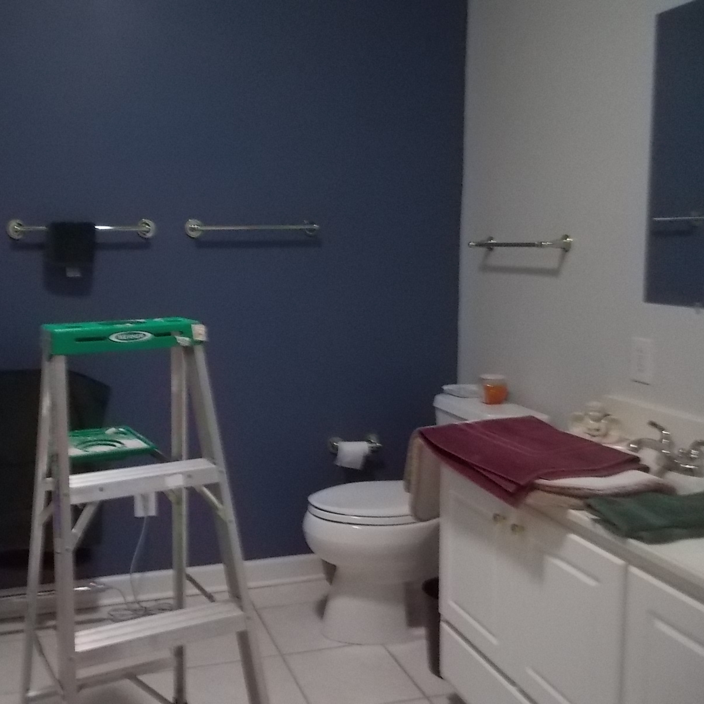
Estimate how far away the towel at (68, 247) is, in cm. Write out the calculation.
Opposite edges: (47, 244), (96, 244)
Physical span: about 16.7 cm
Span in the image = 96 - 47 = 49 px
Focal length: about 790 px
Depth = focal length * physical span / span in the image = 790 * 16.7 / 49 = 269.2 cm
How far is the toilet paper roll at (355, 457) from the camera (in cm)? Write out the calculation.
Opposite edges: (336, 452), (370, 452)
Physical span: about 13.2 cm
Span in the image = 370 - 336 = 34 px
Depth = focal length * physical span / span in the image = 790 * 13.2 / 34 = 306.7 cm
